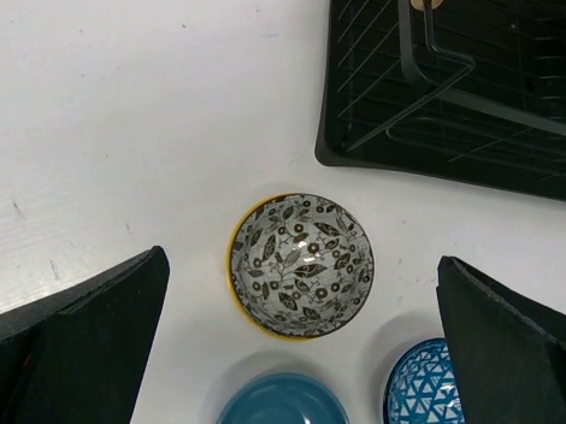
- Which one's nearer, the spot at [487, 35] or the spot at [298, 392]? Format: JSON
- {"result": "spot at [298, 392]"}
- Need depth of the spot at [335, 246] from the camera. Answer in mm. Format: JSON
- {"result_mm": 420}
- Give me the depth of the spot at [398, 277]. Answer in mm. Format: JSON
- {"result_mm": 474}
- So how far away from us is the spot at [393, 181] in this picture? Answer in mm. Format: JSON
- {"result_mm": 498}
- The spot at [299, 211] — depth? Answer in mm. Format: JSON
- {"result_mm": 409}
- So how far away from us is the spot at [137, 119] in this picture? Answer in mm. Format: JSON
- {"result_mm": 437}
